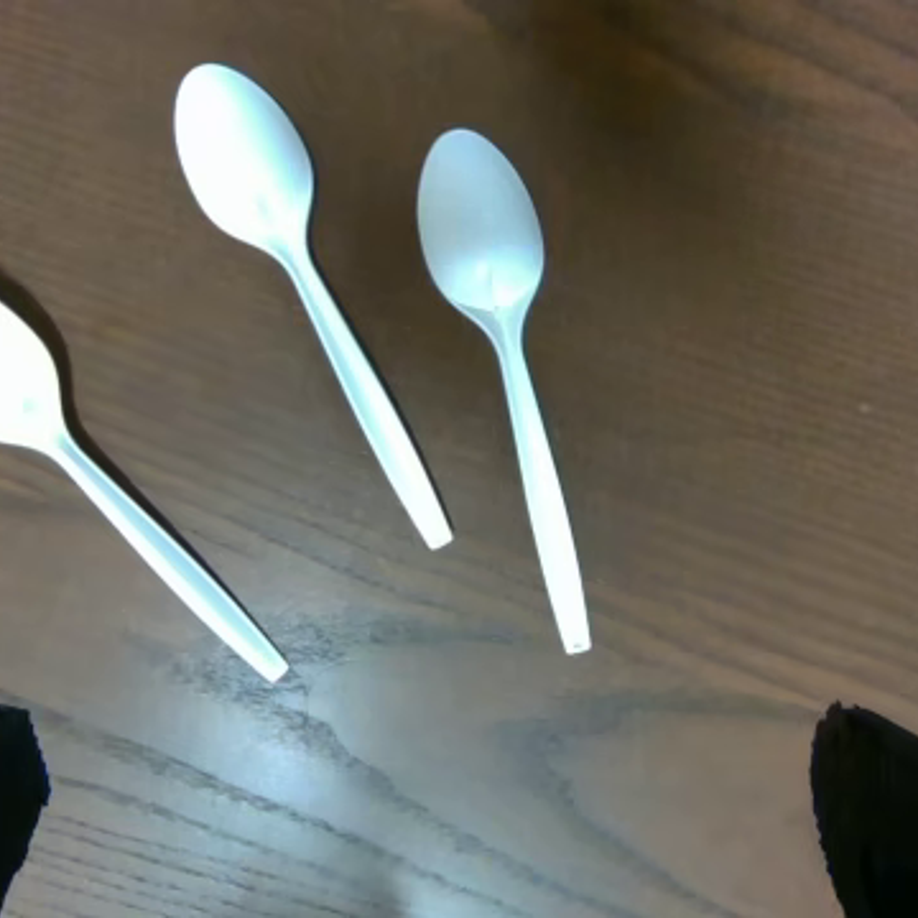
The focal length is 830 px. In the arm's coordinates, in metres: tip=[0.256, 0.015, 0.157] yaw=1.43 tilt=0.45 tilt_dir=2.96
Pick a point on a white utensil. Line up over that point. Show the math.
White utensil: at (248, 174)
Where the gripper would land: (402, 561)
Error right in the image: about -0.049 m
Error up in the image: about 0.119 m
Image right, in the arm's axes = (cos(yaw), sin(yaw)) = (cos(1.43), sin(1.43)) = (0.140, 0.990)
Image up, in the arm's axes = (-sin(yaw), cos(yaw)) = (-0.990, 0.140)
Move = error right * image right + error up * image up = -0.049 * (0.140, 0.990) + 0.119 * (-0.990, 0.140) = (-0.125, -0.032) m
Target = tip + move = (0.256, 0.015) + (-0.125, -0.032) = (0.131, -0.017) m
Distance to move = sqrt((-0.125)^2 + (-0.032)^2) = 0.129 m
Lined up already (within 0.02 m)? 0.129 >= 0.02, so no
